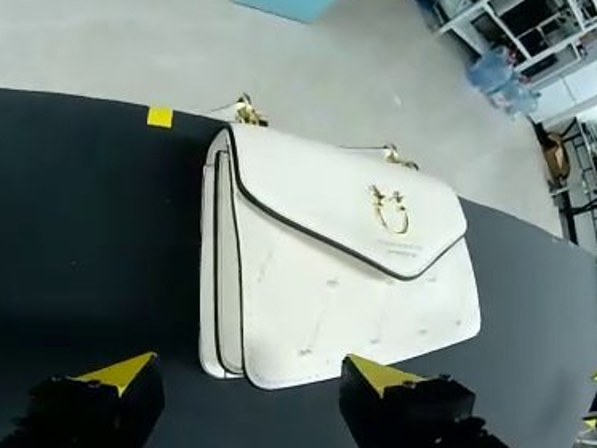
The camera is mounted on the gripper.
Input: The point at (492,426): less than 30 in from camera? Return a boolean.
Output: true
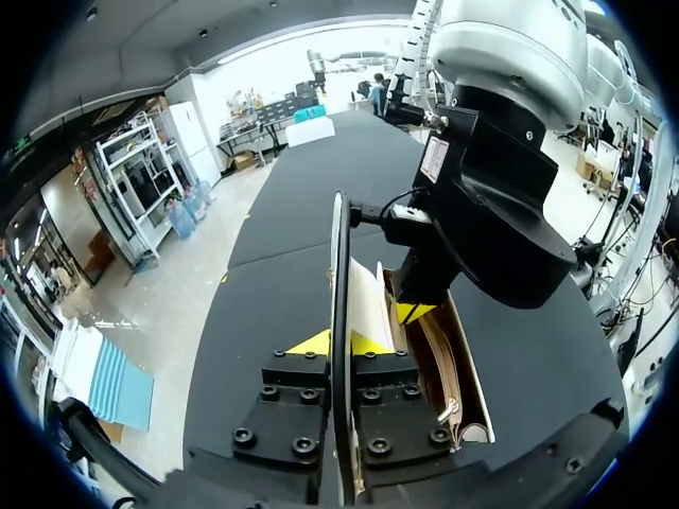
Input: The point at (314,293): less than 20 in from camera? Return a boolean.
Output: true
